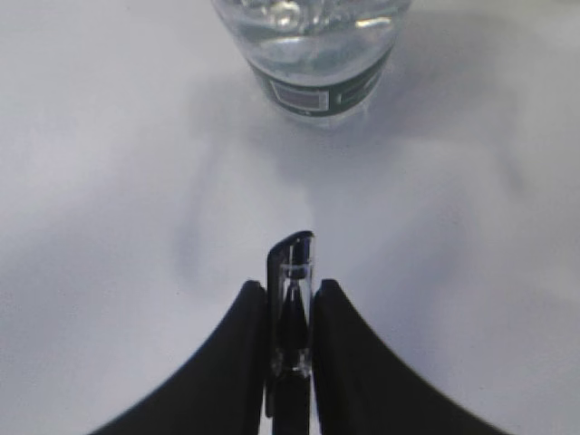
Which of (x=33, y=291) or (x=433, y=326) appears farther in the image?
(x=33, y=291)

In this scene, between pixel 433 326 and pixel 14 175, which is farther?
pixel 14 175

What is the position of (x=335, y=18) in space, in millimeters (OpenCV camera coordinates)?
(12, -48, 118)

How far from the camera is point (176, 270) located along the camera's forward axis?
0.739 feet

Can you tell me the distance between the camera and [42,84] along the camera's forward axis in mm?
232

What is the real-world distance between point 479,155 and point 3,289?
0.823ft

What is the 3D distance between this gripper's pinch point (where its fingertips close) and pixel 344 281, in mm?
100

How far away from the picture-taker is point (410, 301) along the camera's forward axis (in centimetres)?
21.4

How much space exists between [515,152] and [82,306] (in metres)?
0.227

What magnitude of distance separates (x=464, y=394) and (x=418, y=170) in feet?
0.354

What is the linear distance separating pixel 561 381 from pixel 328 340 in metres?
0.176

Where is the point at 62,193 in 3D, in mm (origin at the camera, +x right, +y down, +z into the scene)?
(-118, -3, 231)

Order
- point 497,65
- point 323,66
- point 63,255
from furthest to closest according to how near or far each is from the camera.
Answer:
point 63,255
point 497,65
point 323,66

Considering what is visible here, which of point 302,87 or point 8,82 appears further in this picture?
point 8,82

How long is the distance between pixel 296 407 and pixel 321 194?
0.123 metres

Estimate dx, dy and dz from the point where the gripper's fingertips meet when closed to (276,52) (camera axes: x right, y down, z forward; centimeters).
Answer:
(-0.3, -6.9, 0.9)

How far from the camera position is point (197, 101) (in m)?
0.223

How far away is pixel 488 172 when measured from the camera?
0.209m

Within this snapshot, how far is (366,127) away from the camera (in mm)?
215

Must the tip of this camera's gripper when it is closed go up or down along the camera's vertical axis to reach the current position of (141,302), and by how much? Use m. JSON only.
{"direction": "down", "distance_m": 0.027}

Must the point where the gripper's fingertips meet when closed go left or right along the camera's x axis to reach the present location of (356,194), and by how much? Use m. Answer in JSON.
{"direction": "right", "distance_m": 0.033}

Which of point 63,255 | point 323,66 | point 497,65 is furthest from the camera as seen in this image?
point 63,255

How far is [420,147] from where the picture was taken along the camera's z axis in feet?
0.696

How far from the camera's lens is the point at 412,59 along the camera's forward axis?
0.212 metres

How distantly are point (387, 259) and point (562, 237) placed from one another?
0.080 meters

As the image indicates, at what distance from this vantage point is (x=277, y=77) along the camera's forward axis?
0.143 metres

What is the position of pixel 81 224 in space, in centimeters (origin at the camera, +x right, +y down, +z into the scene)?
(-10.8, 1.3, 23.0)
